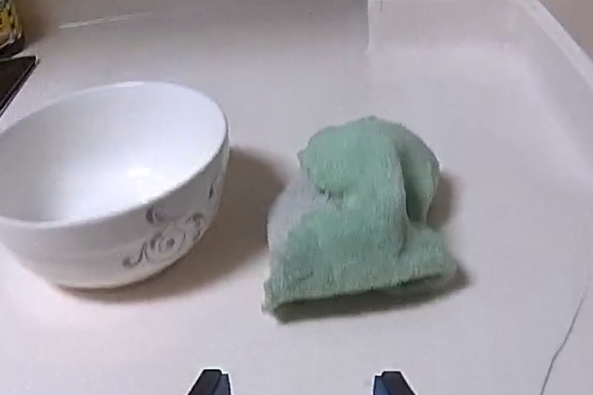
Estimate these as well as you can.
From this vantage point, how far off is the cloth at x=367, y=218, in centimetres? 36.7 centimetres
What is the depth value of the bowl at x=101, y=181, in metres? 0.462 metres
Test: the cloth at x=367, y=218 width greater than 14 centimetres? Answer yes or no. no
